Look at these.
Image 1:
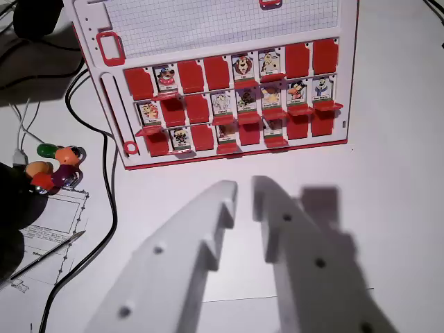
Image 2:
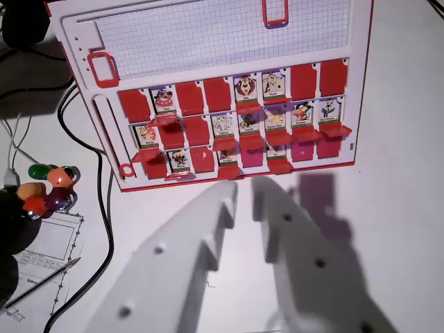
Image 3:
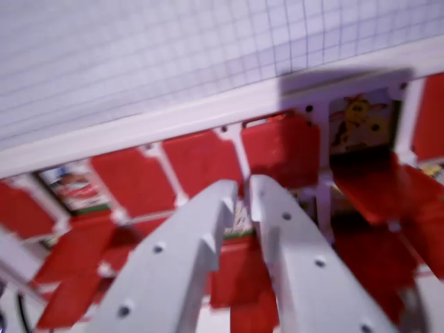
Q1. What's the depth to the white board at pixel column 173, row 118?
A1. 85 millimetres

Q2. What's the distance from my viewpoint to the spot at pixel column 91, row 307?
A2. 165 millimetres

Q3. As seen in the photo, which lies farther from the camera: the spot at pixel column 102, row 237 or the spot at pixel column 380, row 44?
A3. the spot at pixel column 102, row 237

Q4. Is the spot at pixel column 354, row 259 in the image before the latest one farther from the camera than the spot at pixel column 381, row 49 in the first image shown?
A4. no

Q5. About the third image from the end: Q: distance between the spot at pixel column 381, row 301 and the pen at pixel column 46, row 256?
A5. 410 millimetres

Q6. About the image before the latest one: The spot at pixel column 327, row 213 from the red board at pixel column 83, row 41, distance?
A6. 329 millimetres

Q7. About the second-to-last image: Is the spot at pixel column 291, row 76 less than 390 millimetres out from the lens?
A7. yes

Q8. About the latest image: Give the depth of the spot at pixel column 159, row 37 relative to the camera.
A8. 71 millimetres

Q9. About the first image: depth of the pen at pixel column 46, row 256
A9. 316 millimetres

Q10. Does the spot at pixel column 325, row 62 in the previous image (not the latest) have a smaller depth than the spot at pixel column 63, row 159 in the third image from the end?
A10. yes

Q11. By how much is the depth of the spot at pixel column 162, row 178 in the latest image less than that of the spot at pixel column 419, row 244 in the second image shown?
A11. 175 millimetres

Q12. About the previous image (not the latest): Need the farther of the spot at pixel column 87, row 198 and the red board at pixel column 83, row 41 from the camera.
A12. the spot at pixel column 87, row 198

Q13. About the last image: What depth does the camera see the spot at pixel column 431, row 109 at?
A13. 84 millimetres

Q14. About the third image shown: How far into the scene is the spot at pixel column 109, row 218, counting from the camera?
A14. 115 millimetres

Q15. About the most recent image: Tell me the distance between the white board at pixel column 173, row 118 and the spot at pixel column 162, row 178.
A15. 29 millimetres

